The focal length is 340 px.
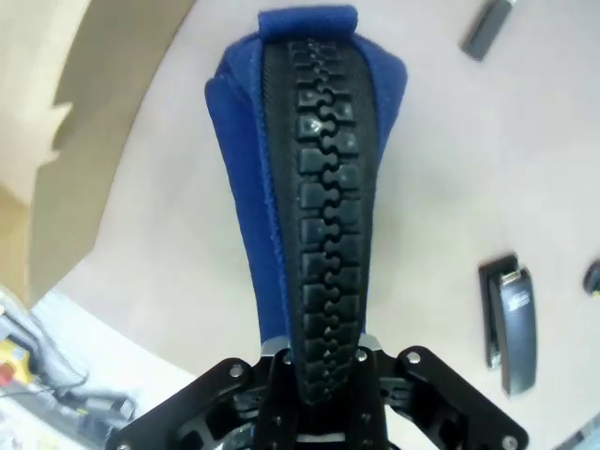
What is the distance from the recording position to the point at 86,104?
0.416ft

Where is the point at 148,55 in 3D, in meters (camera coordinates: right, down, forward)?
(-0.083, -0.096, 0.153)

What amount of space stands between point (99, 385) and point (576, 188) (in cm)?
75.0

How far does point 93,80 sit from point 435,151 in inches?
7.42

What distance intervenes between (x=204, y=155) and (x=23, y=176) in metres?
0.164

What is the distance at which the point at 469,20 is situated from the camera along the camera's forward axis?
6.06 inches

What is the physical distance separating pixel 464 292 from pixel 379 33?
0.188m

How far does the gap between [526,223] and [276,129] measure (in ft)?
0.701

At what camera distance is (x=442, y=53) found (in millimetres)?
165

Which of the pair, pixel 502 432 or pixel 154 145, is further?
pixel 154 145

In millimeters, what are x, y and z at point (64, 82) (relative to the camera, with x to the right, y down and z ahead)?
(-94, -60, 101)

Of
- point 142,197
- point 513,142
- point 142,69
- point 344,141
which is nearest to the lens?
point 344,141

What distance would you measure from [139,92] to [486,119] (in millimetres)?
209

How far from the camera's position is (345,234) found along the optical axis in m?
0.077

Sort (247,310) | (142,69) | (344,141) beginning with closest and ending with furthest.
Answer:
(344,141)
(142,69)
(247,310)

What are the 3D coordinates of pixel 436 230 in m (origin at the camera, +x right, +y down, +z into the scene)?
(0.090, -0.001, 0.210)

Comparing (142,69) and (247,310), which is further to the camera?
(247,310)

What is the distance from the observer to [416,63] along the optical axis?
0.168 meters

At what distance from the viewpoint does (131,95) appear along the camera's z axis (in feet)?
0.535

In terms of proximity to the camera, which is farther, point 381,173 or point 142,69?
point 381,173

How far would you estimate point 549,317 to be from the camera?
0.239 meters

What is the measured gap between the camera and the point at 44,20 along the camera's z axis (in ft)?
0.504

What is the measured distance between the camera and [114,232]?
222 millimetres
